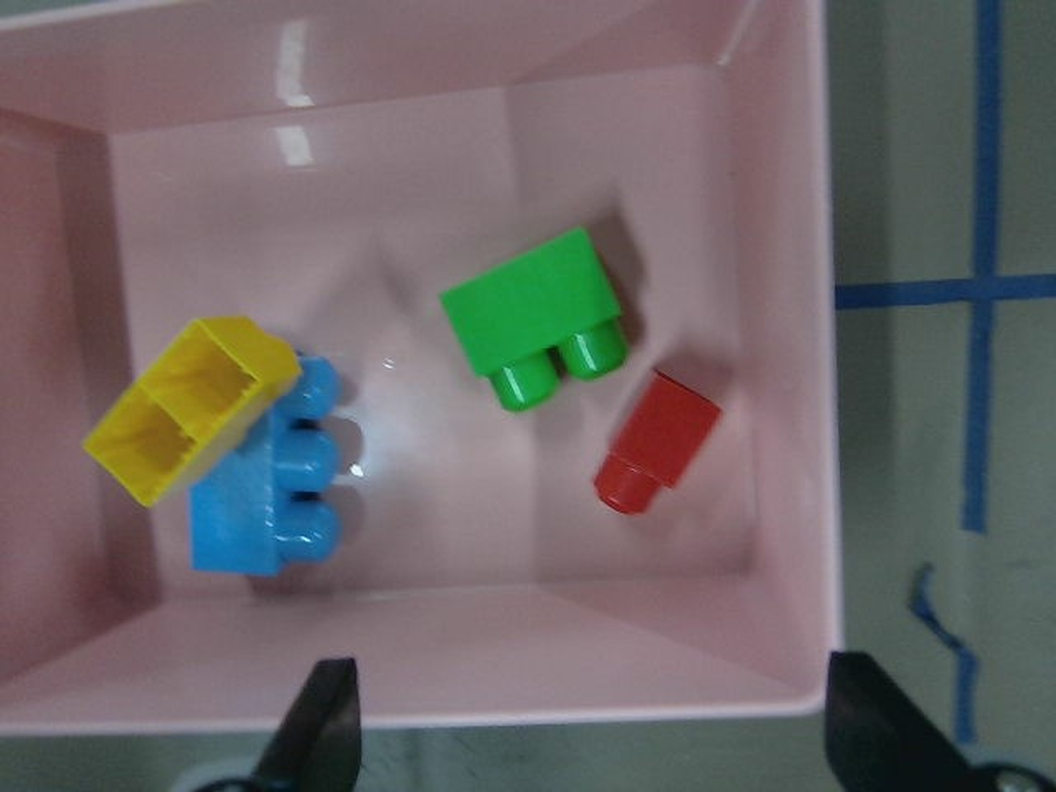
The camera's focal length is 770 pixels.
Input: If the blue block at pixel (x=261, y=518) were nudged slightly to the left from the camera's view, would the blue block at pixel (x=261, y=518) and the red block at pixel (x=672, y=419) end up closer together or further apart?
Output: further apart
Input: Explaining to a person looking back at the camera: is the blue block at pixel (x=261, y=518) on their left or right relative to the red block at pixel (x=672, y=419)?
Output: right
Input: Sorting detections by x descending, would the box at pixel (x=302, y=165) come after or before an object sitting exactly at the image centre?
Output: after
Input: Should the operator aim the camera further right or left to push the box at pixel (x=302, y=165) out of the frame sooner?
Output: right
